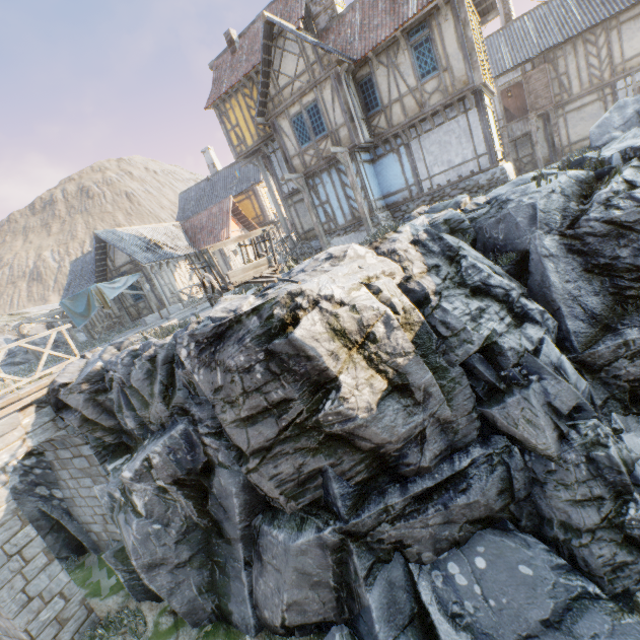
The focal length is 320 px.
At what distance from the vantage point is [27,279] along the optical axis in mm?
74998

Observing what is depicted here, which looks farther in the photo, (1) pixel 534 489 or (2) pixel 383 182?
(2) pixel 383 182

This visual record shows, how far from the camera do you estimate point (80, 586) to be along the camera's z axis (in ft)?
33.5

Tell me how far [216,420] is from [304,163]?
13.0 meters

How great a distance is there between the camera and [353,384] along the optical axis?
598cm

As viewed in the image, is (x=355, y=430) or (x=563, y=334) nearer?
(x=355, y=430)

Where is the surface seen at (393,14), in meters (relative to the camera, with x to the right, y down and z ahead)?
(2.85, -11.93, 12.69)

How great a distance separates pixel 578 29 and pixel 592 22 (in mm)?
575

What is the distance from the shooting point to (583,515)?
19.5ft

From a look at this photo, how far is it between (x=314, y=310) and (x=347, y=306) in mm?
601

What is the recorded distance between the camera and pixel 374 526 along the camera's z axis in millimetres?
6430

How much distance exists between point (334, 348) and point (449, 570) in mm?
5153

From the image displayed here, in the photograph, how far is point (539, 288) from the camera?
7.64 meters

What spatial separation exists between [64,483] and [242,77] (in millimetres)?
19362

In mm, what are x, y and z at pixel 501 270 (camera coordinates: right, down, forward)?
(4537, -1244, 8104)

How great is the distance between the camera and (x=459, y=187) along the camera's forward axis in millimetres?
13880

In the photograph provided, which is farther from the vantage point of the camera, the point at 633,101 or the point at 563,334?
the point at 633,101

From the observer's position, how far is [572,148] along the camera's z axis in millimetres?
19176

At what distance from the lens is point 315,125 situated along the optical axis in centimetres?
1452

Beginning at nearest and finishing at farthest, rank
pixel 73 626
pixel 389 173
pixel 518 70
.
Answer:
pixel 73 626 → pixel 389 173 → pixel 518 70

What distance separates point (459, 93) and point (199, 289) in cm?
1992

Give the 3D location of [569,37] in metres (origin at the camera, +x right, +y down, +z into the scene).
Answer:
(13.15, -14.92, 17.11)

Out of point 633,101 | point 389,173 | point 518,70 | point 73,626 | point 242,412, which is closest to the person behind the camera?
point 242,412
